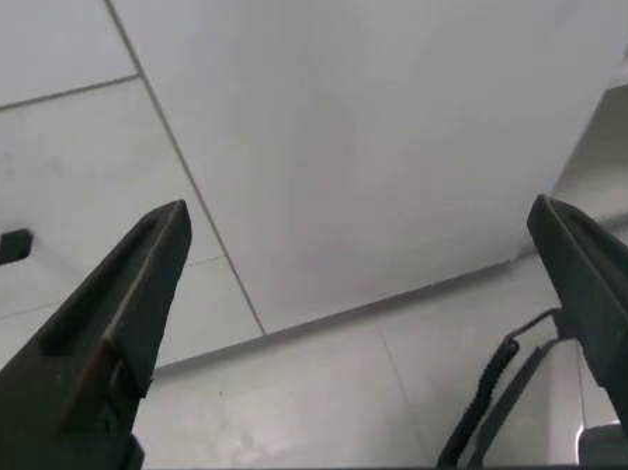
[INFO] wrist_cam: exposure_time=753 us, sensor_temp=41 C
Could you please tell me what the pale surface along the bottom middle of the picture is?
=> A tiled floor
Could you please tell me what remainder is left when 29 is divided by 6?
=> A remainder of 5
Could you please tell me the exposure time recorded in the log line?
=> The recorded exposure time is 753 us.
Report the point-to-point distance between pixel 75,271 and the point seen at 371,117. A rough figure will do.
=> roughly 28 centimetres
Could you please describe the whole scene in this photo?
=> The view is tilted and shows large, plain white panels with thin seams between them, above a pale tiled floor. Two dark gripper fingers reach in from the left and right sides, and a small black piece sticks out at the left edge. Some dark cable-like strands can be seen at the lower right.
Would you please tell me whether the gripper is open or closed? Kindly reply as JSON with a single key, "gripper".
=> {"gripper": "open"}
